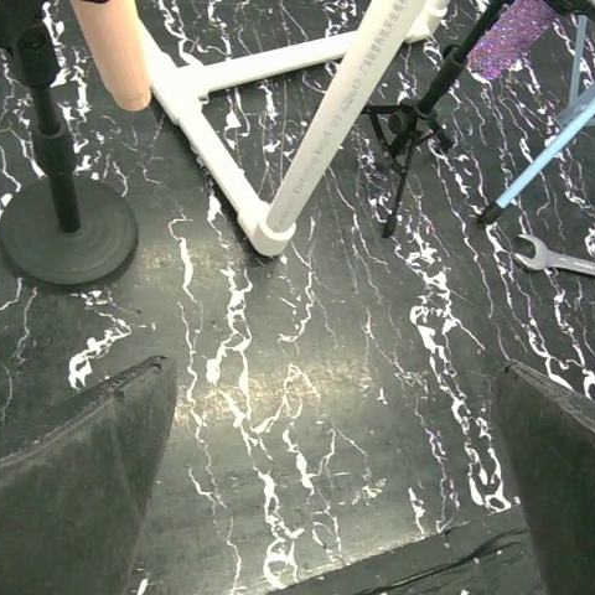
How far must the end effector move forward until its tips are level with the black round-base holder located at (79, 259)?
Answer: 23.2cm in the pointing direction.
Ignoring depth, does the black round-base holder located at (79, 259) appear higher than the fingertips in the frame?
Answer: Yes.
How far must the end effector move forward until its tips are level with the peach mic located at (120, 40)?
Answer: 23.7cm in the pointing direction.
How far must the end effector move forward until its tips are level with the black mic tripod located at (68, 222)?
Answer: 24.6cm in the pointing direction.
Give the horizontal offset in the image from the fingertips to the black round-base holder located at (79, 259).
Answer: 21.8cm to the left, approximately.
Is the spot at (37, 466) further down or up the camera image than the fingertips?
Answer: In the camera image, the spot at (37, 466) appears further down.
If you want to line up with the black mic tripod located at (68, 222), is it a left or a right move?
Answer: The black mic tripod located at (68, 222)? left.
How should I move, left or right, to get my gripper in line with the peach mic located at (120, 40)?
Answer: My answer: left.
